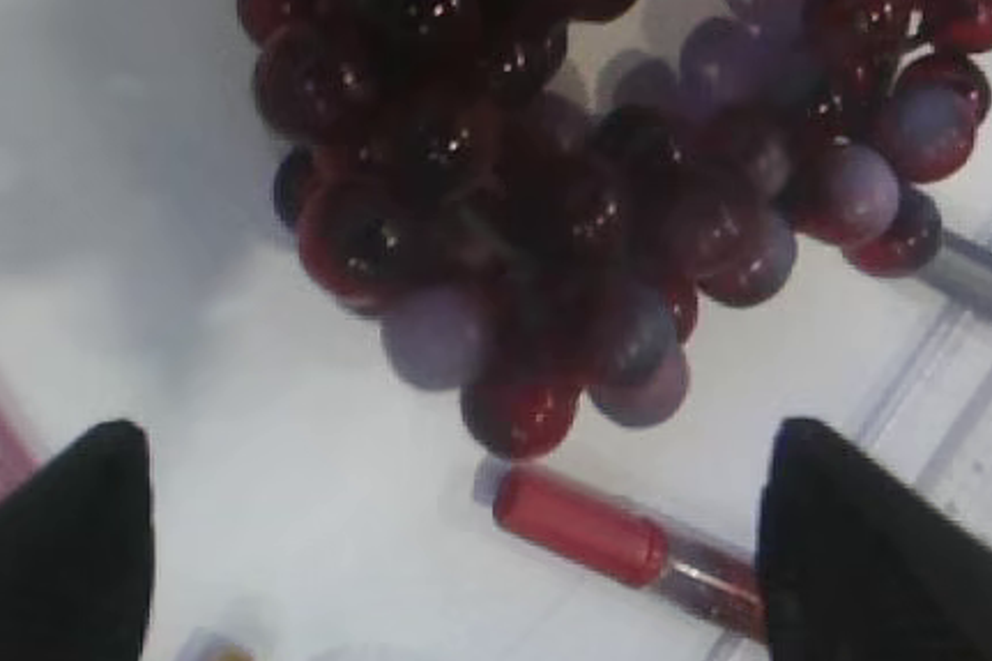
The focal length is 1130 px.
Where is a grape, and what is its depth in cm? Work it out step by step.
Pixel: (910, 242)
Opposite edges: (871, 274), (935, 205)
Apparent size = sqrt((935 - 871)^2 + (274 - 205)^2) = 94 px
Actual size ≈ 1.7 cm
Depth = focal length * actual size / apparent size = 1130 * 1.7 / 94 = 20.4 cm
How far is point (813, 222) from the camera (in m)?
0.201
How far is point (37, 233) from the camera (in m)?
0.195
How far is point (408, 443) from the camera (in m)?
0.216
